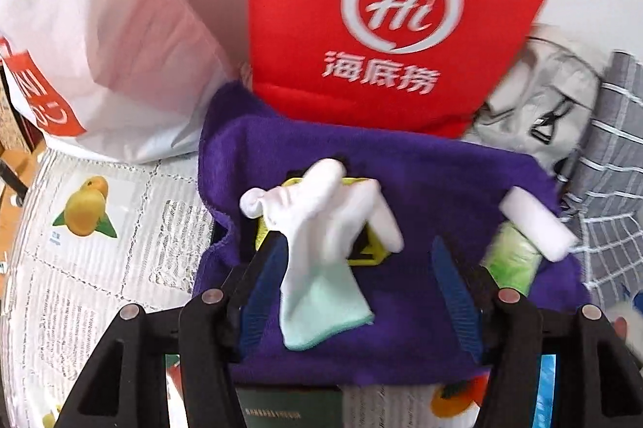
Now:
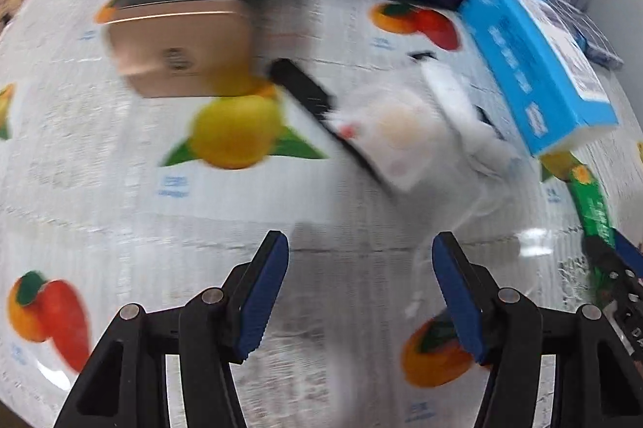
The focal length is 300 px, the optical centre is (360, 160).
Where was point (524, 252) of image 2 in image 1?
out of view
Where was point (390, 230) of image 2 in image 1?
out of view
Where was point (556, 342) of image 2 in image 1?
on the gripper
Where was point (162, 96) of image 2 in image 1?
out of view
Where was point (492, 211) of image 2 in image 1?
out of view
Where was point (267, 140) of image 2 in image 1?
out of view
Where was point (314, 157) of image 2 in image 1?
out of view
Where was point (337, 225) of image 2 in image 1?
out of view
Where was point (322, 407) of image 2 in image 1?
out of view
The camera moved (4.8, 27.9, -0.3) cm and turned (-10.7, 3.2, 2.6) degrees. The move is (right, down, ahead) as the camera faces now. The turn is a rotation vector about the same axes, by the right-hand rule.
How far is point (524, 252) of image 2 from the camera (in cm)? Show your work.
In image 1: out of view, so can't triangulate
Depth ≈ 16.8 cm
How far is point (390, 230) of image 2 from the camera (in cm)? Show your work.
In image 1: out of view, so can't triangulate
Depth ≈ 15.3 cm
